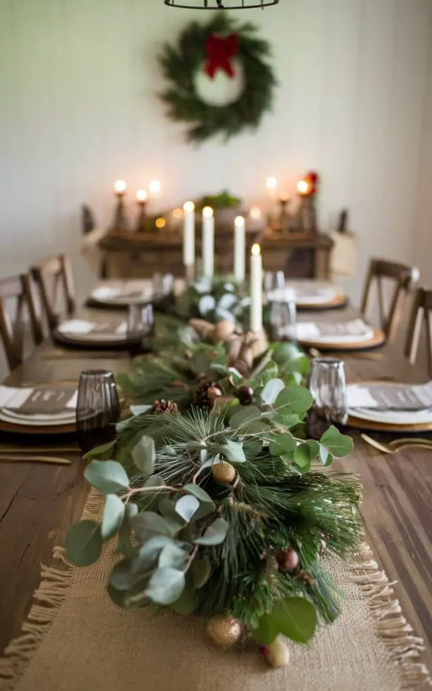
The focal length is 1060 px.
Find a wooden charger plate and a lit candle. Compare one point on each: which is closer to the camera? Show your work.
Wooden charger plate: at (96, 342), depth ≈ 307.4 cm
Lit candle: at (256, 289), depth ≈ 269.1 cm
Compare the depths: 269.1 < 307.4
Answer: lit candle
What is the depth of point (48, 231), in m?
5.34
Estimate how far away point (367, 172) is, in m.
5.22
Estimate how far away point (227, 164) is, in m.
5.18
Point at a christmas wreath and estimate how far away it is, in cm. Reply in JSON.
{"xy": [212, 59], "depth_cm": 492.1}
